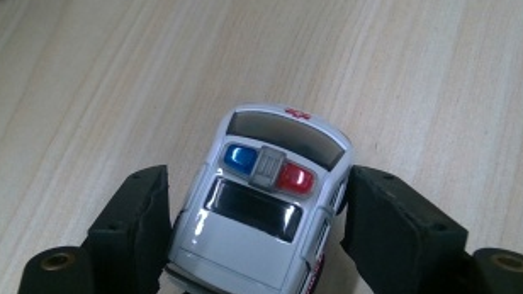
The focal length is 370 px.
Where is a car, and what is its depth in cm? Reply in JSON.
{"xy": [262, 206], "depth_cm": 8.0}
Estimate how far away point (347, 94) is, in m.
0.131
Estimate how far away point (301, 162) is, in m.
0.082
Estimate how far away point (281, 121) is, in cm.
9.0
